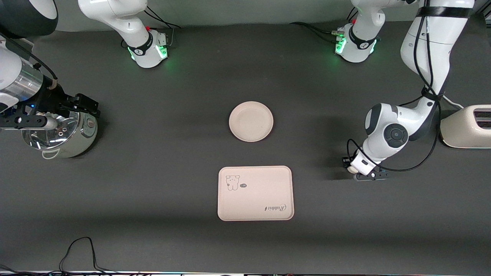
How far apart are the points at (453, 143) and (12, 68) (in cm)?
140.8
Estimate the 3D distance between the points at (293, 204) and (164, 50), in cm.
97.7
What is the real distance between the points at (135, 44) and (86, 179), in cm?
63.2
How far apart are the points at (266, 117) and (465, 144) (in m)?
0.803
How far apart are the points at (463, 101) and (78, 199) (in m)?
1.735
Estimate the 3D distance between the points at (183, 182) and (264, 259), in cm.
44.5
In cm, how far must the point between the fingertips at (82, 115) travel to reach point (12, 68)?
24.1
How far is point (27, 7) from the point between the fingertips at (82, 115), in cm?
32.5
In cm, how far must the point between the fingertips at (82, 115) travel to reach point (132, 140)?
45.5
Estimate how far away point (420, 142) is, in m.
1.068
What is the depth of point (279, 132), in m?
1.118
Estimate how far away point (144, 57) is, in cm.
120.4
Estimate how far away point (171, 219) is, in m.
1.005
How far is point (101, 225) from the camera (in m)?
1.011
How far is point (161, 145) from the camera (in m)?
1.118
